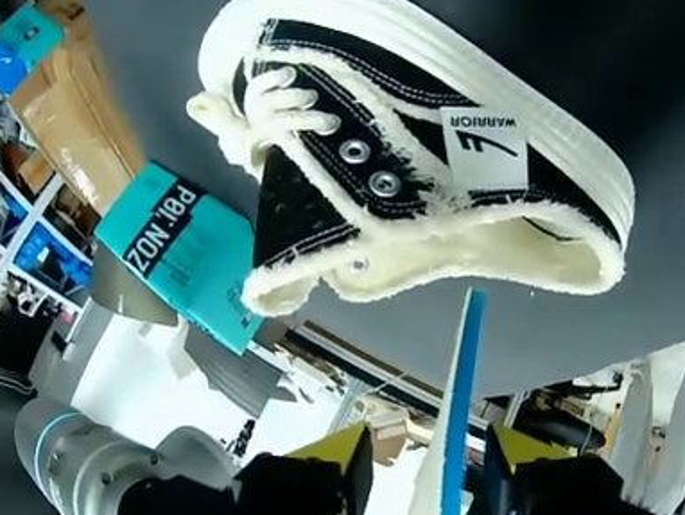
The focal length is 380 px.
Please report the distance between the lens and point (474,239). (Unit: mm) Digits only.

195

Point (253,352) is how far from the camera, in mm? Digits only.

2934

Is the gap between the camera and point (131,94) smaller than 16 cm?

Nope

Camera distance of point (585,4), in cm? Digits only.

10.0

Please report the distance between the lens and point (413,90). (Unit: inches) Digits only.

5.6

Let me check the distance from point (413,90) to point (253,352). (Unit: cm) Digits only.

300.8

